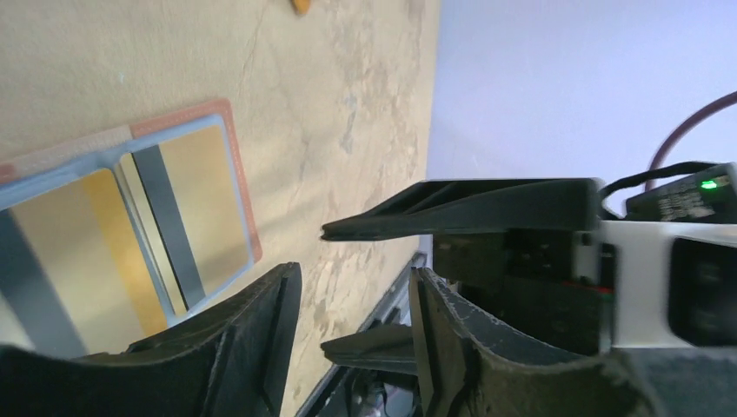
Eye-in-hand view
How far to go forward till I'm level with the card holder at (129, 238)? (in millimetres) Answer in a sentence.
The forward distance from the fingertips along the tool axis to the card holder at (129, 238) is 18 mm.
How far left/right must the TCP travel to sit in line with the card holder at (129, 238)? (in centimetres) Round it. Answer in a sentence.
The left-right offset of the card holder at (129, 238) with respect to the end effector is 10 cm to the left.
